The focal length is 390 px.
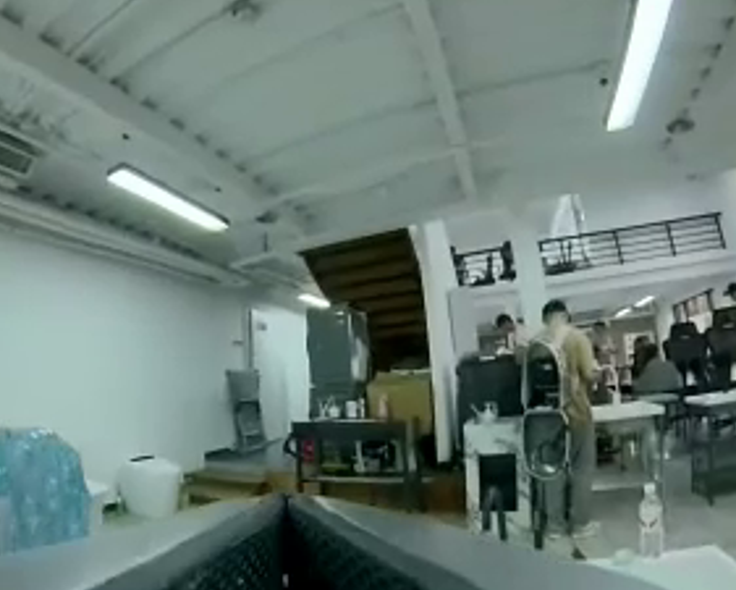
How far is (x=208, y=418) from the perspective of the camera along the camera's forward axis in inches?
171.98

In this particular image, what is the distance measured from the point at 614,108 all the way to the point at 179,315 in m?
4.405

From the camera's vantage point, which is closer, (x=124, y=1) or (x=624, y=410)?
(x=124, y=1)

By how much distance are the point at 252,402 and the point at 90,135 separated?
3.777 metres

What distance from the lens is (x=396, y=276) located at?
4.734 meters

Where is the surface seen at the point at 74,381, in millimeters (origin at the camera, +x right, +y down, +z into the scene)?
(-2541, 765, 2813)

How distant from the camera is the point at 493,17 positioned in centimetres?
181.4

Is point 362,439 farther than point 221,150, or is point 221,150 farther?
point 362,439

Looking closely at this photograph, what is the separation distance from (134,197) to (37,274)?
1.090m

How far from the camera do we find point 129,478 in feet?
9.575

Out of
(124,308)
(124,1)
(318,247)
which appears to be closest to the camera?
(124,1)

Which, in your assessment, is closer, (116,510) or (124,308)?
(116,510)

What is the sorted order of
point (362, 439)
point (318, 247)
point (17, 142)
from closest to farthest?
point (17, 142) < point (362, 439) < point (318, 247)

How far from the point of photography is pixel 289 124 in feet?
8.236

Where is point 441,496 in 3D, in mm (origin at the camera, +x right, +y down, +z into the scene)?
(665, 1703, 3169)

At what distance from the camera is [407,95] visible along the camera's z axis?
2.385m

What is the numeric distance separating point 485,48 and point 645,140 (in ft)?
6.343

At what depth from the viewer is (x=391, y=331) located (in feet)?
17.338

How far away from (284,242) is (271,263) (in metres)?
0.842

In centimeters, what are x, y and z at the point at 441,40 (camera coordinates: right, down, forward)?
(43.5, -136.8, 196.0)

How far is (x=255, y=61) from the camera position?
1.922 metres

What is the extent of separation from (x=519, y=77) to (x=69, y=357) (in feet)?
13.327

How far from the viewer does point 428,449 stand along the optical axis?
3589 mm
